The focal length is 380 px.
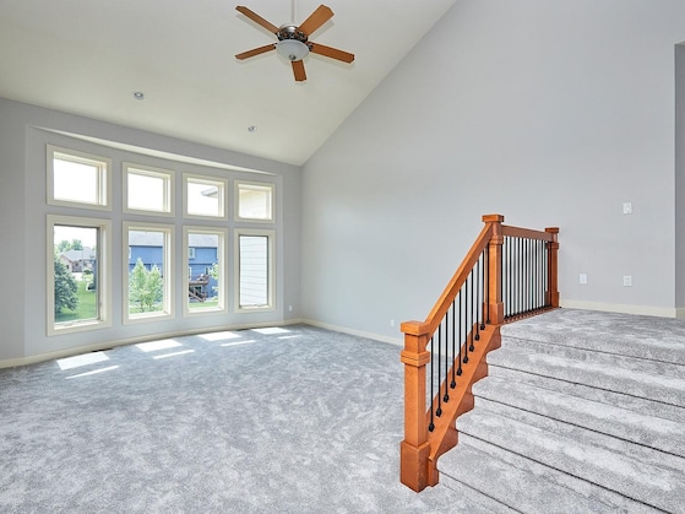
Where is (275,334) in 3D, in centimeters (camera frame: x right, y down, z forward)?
(-122, 140, 689)

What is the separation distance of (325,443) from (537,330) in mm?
1870

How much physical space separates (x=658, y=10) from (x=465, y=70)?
2068 mm

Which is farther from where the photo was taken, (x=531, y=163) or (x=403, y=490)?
(x=531, y=163)

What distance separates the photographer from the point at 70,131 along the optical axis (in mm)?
5288

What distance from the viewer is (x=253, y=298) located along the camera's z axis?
305 inches

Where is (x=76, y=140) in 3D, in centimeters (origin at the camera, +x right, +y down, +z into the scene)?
(-387, -169, 549)

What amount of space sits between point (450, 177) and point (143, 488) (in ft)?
16.0

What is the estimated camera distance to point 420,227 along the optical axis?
5795 millimetres

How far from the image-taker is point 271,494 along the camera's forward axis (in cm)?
228

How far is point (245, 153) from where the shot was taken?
7.24 metres

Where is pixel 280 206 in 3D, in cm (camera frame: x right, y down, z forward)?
(-129, -104, 785)

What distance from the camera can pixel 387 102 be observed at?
630 cm

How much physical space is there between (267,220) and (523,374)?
19.6 feet

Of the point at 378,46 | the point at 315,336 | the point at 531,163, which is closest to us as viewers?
the point at 531,163

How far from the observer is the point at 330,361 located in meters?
5.16

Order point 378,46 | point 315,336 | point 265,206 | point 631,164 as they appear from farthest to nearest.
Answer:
1. point 265,206
2. point 315,336
3. point 378,46
4. point 631,164

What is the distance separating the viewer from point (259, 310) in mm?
7598

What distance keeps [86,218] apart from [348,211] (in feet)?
13.7

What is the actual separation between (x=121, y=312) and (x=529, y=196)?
20.2ft

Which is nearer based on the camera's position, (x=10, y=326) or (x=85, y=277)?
(x=10, y=326)

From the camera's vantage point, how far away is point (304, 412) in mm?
3474
